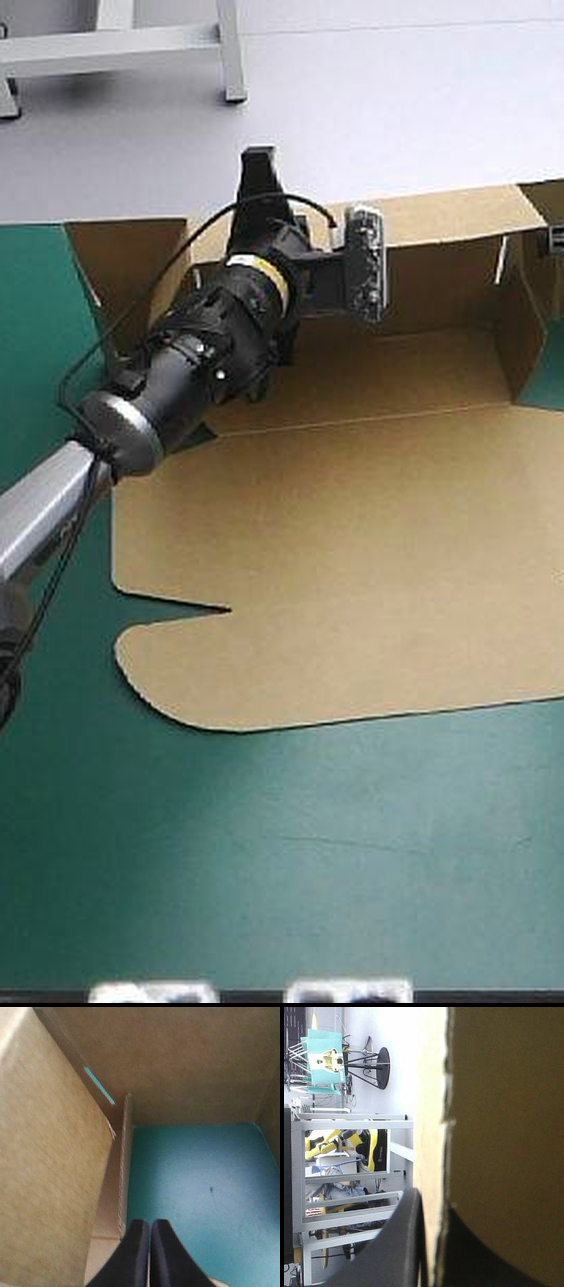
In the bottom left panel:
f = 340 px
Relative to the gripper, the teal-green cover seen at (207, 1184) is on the right.
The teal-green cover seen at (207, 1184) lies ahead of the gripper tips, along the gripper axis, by 15 centimetres.
